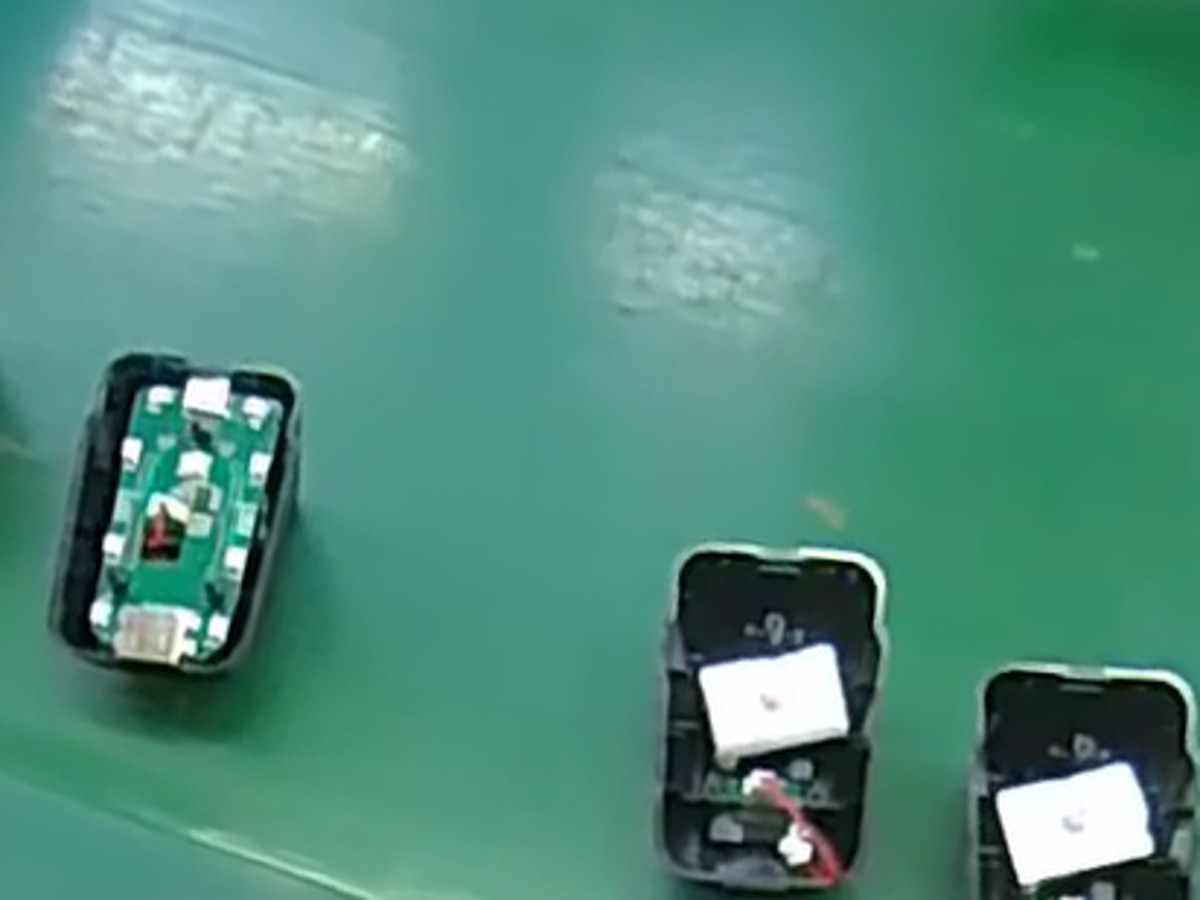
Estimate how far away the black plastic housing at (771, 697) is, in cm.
39.4
